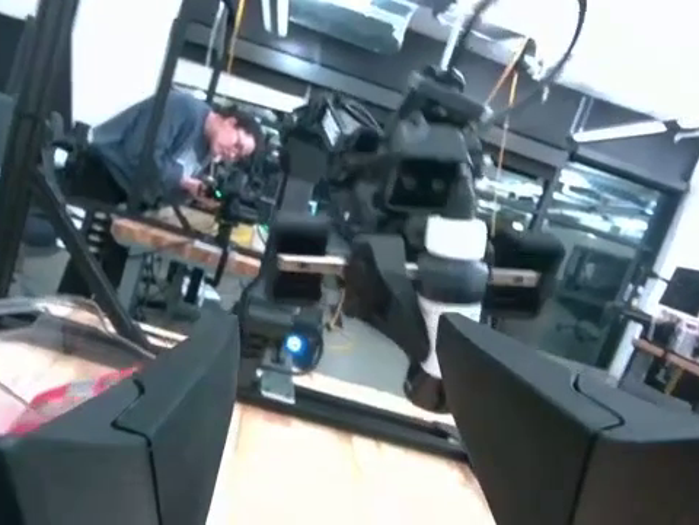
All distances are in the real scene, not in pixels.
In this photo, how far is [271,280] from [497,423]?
0.22 metres

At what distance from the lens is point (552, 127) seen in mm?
4968

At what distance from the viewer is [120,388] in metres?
0.07

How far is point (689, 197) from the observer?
5.04 m

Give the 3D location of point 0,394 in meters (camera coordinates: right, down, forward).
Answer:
(-0.297, 0.113, 0.376)

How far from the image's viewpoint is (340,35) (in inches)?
166.67

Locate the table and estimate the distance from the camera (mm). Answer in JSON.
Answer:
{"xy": [179, 242], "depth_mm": 1611}

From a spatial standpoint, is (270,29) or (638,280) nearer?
(270,29)

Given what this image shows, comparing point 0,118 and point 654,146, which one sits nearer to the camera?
point 0,118

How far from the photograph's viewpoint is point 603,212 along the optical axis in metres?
5.17

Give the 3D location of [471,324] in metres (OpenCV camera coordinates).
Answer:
(0.025, 0.013, 0.102)

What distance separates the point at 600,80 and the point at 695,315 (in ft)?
7.16

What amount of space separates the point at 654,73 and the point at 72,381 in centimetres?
485.9

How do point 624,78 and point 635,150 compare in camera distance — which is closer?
point 624,78

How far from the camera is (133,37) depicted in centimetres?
321.9

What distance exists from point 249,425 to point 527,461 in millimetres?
590

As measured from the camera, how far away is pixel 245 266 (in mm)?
1621

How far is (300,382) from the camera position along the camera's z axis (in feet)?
2.53
